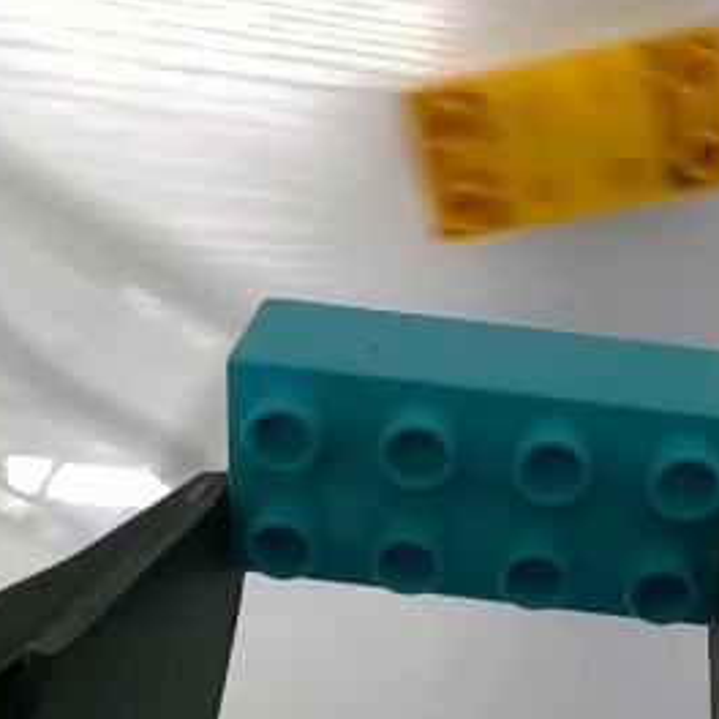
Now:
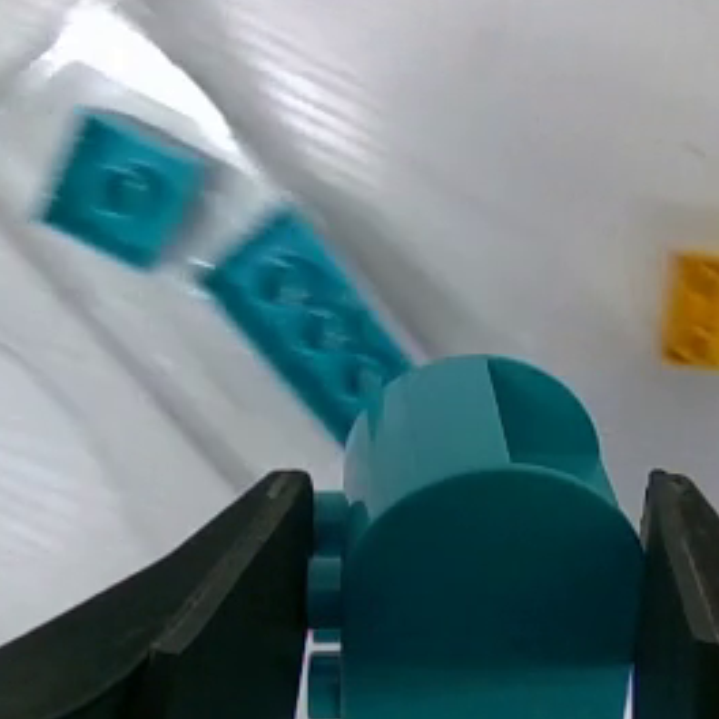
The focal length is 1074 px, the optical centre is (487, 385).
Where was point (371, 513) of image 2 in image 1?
moved
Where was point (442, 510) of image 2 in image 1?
moved
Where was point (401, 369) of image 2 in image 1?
hidden
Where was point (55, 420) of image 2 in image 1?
out of view
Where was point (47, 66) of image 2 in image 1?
out of view
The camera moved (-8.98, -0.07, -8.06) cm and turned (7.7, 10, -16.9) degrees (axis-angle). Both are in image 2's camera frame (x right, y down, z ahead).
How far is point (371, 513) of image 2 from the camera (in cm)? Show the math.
In image 1: it moved, so can't triangulate
Estimated depth ≈ 13.0 cm
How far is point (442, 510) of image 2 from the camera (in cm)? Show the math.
In image 1: it moved, so can't triangulate
Estimated depth ≈ 12.7 cm
